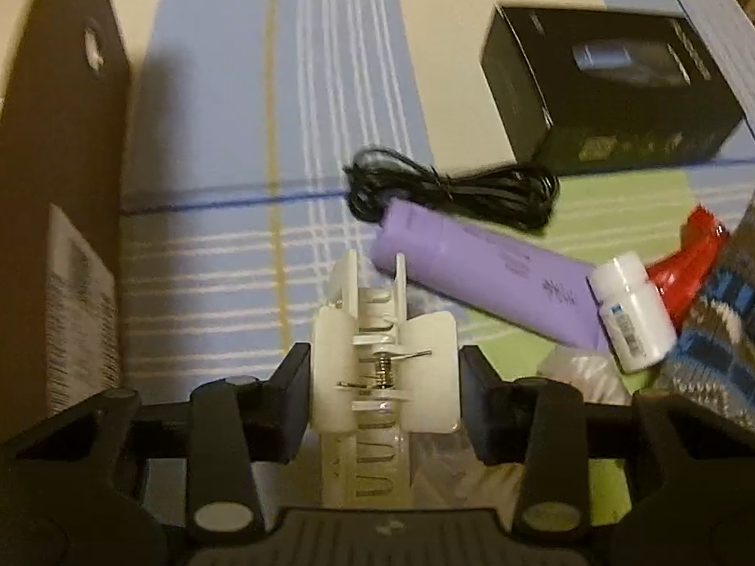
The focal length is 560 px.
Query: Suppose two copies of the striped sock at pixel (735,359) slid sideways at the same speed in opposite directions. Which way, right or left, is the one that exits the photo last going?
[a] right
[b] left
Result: b
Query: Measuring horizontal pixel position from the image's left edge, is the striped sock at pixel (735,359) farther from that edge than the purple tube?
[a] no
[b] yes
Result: b
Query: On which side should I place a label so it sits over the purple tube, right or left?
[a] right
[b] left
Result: a
